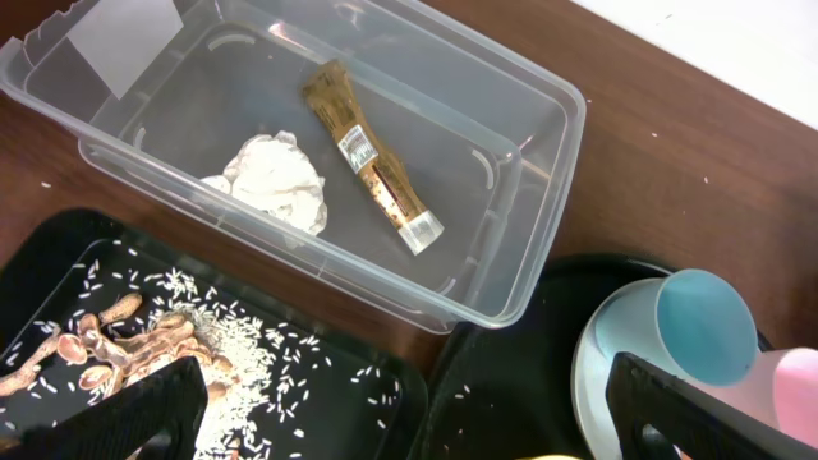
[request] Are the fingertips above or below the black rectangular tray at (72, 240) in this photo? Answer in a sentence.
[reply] The fingertips appear below the black rectangular tray at (72, 240) in the photo.
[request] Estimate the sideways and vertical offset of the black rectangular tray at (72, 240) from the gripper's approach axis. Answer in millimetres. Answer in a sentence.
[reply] Move the gripper 229 mm to the left and 57 mm down.
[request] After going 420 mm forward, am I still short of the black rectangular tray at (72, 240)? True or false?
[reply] false
